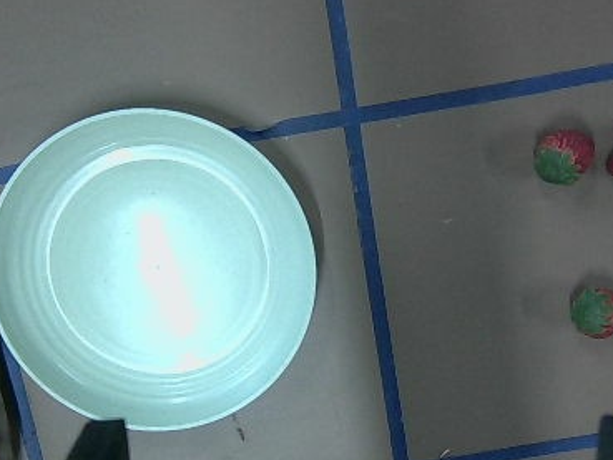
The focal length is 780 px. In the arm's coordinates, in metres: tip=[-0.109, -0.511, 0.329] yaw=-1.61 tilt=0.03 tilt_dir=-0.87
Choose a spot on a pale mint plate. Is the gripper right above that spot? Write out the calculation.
Pale mint plate: at (150, 248)
Going straight down, the gripper lands at: (323, 211)
Offset right in the image: about -0.106 m
Offset up in the image: about -0.020 m
Image right, in the arm's axes = (cos(yaw), sin(yaw)) = (cos(-1.61), sin(-1.61)) = (-0.039, -0.999)
Image up, in the arm's axes = (-sin(yaw), cos(yaw)) = (0.999, -0.039)
Move = offset right * image right + offset up * image up = -0.106 * (-0.039, -0.999) + (-0.020) * (0.999, -0.039) = (-0.016, 0.107) m
New position = tip + move = (-0.109, -0.511) + (-0.016, 0.107) = (-0.125, -0.404) m
Length of the move = sqrt((-0.016)^2 + 0.107^2) = 0.108 m
Lined up (within 0.02 m)? 0.108 >= 0.02, so no
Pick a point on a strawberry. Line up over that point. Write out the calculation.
Strawberry: at (563, 155)
Going straight down, the gripper lands at: (323, 211)
Offset right in the image: about 0.137 m
Offset up in the image: about 0.033 m
Image right, in the arm's axes = (cos(yaw), sin(yaw)) = (cos(-1.61), sin(-1.61)) = (-0.039, -0.999)
Image up, in the arm's axes = (-sin(yaw), cos(yaw)) = (0.999, -0.039)
Move = offset right * image right + offset up * image up = 0.137 * (-0.039, -0.999) + 0.033 * (0.999, -0.039) = (0.028, -0.138) m
New position = tip + move = (-0.109, -0.511) + (0.028, -0.138) = (-0.081, -0.649) m
Length of the move = sqrt(0.028^2 + (-0.138)^2) = 0.141 m
Lined up before the move (within 0.02 m)? 0.141 >= 0.02, so no
